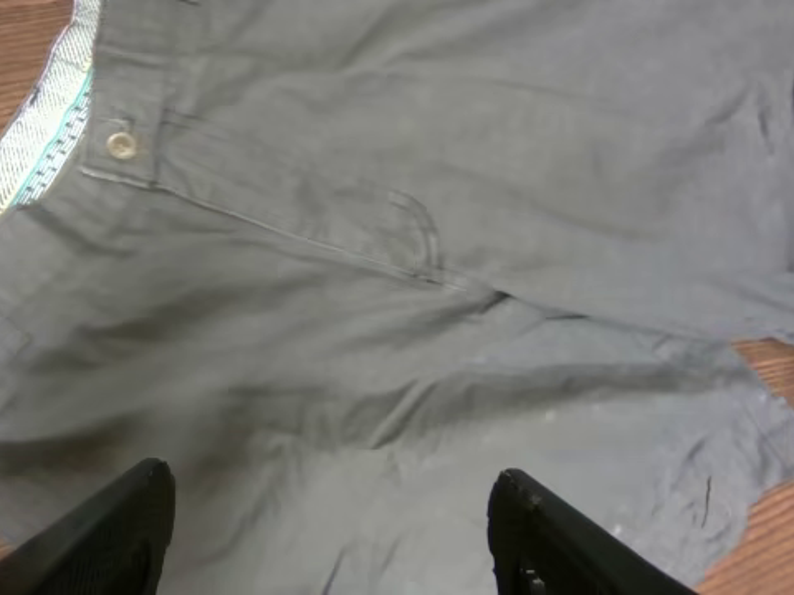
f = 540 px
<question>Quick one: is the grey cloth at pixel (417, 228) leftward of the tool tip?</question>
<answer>No.</answer>
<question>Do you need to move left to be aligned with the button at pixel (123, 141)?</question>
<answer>Yes.</answer>
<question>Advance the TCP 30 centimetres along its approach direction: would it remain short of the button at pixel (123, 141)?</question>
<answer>No.</answer>
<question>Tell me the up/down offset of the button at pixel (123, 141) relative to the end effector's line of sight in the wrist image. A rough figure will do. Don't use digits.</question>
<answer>Up by two centimetres.</answer>
